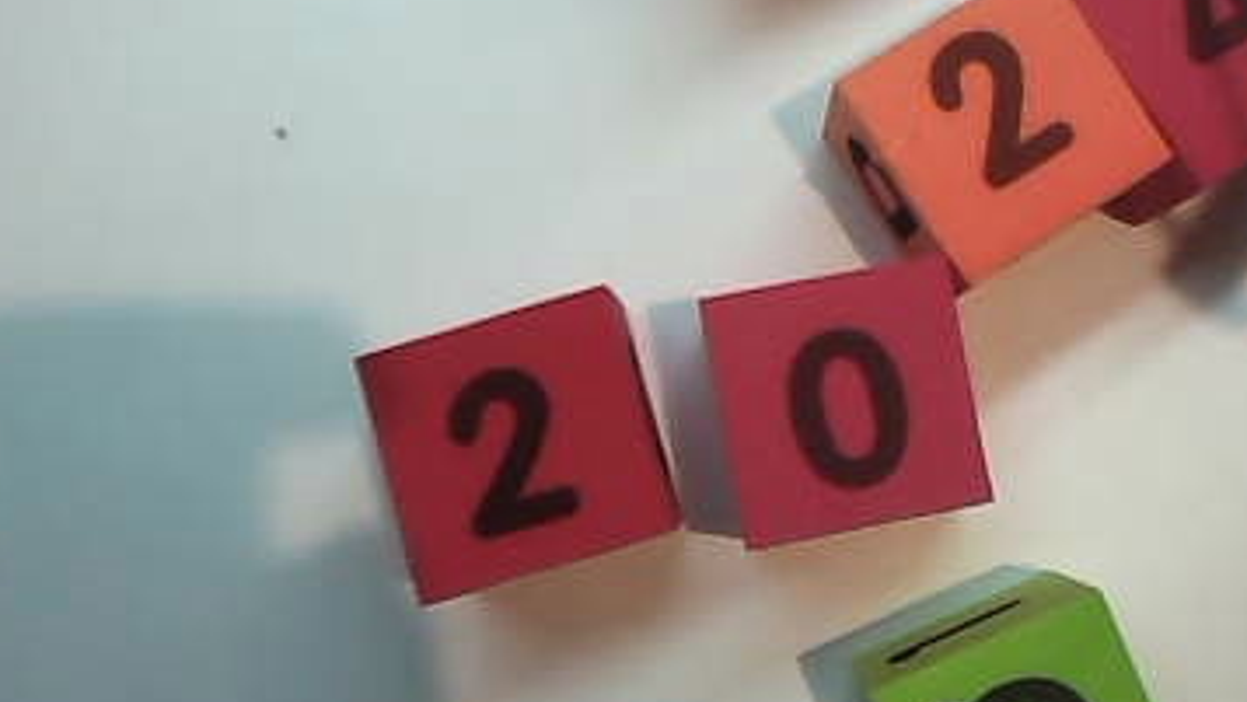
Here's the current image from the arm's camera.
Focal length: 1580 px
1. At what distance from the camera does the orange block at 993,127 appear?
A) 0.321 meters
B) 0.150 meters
A)
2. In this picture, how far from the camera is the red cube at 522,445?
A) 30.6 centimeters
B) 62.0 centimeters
A)
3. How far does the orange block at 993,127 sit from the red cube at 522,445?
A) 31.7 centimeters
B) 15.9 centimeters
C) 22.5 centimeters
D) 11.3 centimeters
D)
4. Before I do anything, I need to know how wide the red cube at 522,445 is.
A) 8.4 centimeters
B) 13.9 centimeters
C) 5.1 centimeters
C)
